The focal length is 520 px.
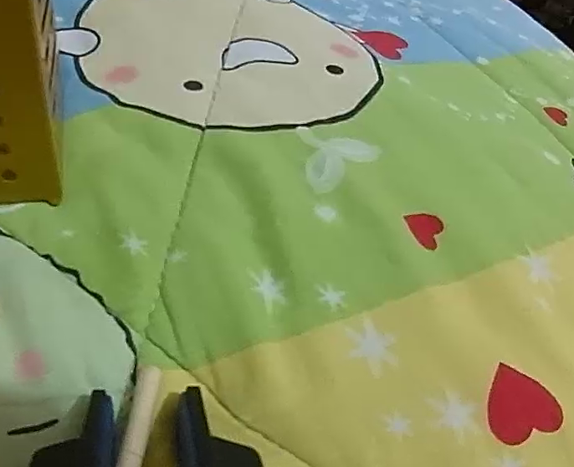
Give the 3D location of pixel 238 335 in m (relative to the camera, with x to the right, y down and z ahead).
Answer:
(-0.012, 0.027, 0.134)

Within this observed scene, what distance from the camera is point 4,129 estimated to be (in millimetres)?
133

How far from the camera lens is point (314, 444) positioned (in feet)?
0.389

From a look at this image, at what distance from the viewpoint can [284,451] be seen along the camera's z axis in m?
0.116

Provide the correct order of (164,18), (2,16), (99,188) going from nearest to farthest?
(2,16)
(99,188)
(164,18)

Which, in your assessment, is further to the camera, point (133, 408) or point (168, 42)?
point (168, 42)

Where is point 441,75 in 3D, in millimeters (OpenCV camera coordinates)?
(81, -78, 246)

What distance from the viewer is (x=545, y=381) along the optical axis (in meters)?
0.141

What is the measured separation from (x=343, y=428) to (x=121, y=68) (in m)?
0.169

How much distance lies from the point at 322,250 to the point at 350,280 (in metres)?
0.013

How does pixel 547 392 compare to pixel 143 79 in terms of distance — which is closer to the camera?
pixel 547 392

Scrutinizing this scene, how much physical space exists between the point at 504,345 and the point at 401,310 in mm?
36

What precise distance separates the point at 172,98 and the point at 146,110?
0.041 feet

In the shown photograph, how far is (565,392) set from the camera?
0.140 meters

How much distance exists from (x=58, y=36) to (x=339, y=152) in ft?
0.477

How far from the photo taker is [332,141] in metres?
0.191

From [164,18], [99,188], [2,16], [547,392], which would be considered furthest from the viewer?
[164,18]

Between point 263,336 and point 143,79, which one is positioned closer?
point 263,336

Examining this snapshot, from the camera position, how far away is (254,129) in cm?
19.0

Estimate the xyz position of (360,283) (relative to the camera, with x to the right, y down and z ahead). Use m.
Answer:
(0.022, 0.014, 0.152)

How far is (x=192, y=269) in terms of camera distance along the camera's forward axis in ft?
0.479

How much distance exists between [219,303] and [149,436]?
0.042 meters

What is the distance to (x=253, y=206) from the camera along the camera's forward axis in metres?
0.165
